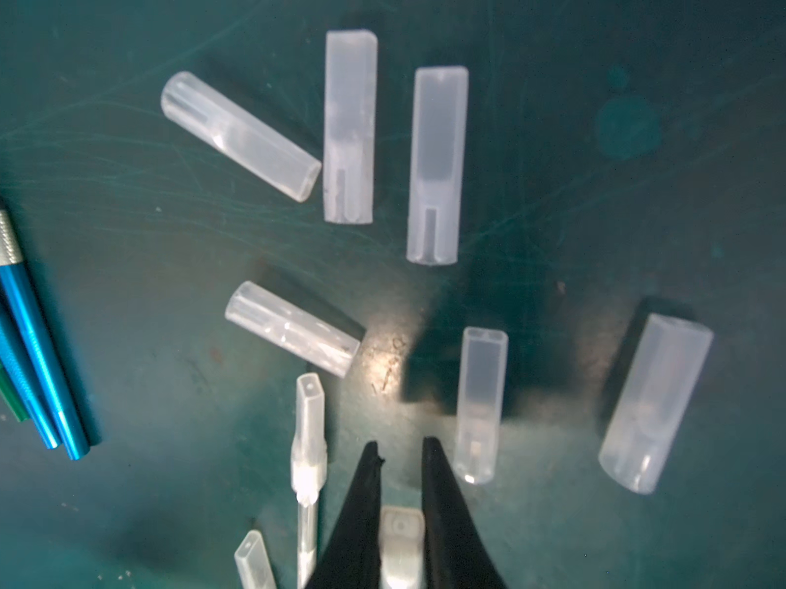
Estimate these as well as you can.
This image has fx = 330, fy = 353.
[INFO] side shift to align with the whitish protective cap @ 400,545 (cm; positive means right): +0.1
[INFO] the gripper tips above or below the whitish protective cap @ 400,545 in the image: above
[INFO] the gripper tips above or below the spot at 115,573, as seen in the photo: above
